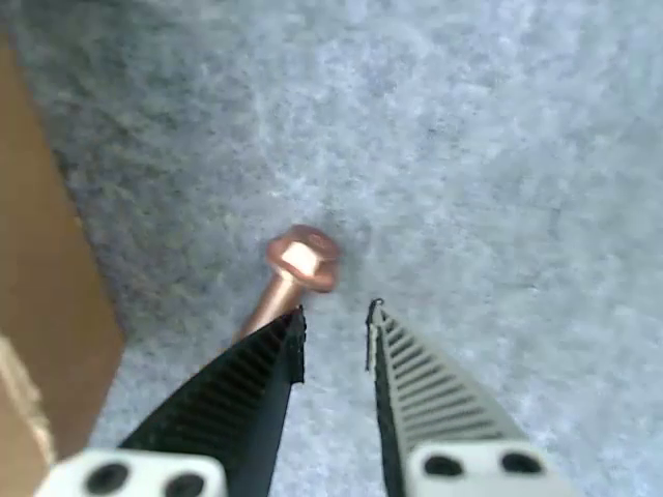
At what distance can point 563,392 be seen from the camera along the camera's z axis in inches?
6.47

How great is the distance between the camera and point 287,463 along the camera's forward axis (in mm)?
165

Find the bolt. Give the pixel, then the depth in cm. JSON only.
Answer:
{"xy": [300, 259], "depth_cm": 12.3}

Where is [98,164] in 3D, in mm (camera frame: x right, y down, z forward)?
(-56, -20, 114)

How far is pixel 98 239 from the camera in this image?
0.122m

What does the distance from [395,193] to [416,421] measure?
0.062m

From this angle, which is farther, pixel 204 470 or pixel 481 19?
pixel 481 19

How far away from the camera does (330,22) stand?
10.6cm

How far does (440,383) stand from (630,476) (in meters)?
0.150

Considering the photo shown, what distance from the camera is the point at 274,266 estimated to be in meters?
0.127

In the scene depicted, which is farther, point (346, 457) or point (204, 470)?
point (346, 457)

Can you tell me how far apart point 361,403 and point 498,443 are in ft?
0.271

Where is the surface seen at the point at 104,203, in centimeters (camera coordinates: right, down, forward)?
(-5.7, -1.1, 11.8)

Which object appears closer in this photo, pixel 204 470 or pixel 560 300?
pixel 204 470

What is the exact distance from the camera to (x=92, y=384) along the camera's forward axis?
10.9 centimetres

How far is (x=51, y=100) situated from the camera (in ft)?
0.349

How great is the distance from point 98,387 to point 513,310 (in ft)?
0.388

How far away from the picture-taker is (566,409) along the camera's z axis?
0.168m
